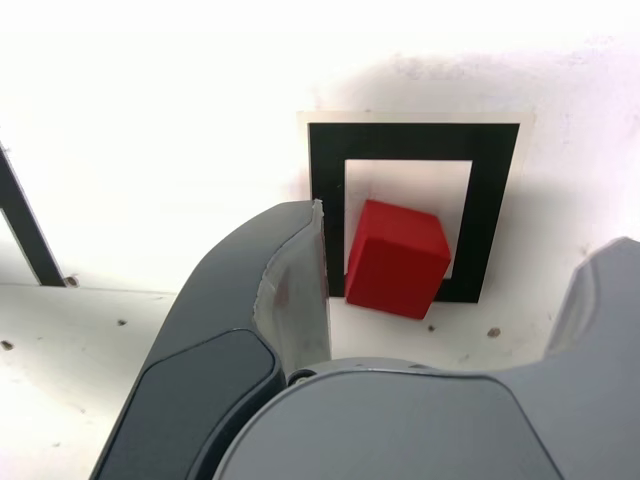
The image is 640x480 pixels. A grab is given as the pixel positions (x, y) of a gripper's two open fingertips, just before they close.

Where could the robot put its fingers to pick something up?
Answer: [[320, 223], [461, 273]]

